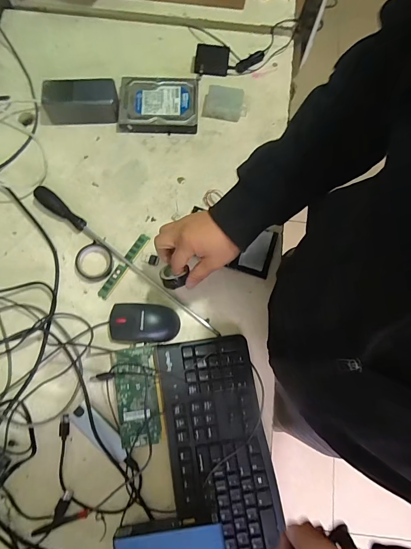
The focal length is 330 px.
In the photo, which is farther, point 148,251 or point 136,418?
point 148,251

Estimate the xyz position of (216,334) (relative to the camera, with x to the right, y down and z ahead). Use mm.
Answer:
(15, 99, 530)

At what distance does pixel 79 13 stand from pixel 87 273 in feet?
1.756

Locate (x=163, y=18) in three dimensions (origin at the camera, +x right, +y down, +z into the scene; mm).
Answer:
(-87, -503, 679)

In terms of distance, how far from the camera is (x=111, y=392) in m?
0.482

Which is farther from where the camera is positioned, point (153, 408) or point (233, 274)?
point (233, 274)

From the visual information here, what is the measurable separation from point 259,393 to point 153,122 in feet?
1.645

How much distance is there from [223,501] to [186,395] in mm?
154

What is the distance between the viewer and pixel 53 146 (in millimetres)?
591

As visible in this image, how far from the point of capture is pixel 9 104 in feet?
1.863

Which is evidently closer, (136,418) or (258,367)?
(136,418)

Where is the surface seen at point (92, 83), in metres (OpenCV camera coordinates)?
(-0.199, -0.330, 0.578)

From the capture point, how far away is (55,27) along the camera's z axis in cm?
62.5

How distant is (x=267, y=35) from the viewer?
696 millimetres

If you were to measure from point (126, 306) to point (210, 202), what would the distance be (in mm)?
239

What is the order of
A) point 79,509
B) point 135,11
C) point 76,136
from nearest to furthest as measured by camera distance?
point 79,509, point 76,136, point 135,11

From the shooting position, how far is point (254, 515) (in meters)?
0.450

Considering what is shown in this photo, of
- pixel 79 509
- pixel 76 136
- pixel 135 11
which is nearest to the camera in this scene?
pixel 79 509

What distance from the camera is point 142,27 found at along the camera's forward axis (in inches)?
26.40

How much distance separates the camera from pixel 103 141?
605 millimetres

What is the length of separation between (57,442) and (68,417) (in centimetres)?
3.7

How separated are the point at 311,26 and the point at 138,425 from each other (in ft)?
5.306

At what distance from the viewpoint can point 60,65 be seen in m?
0.623
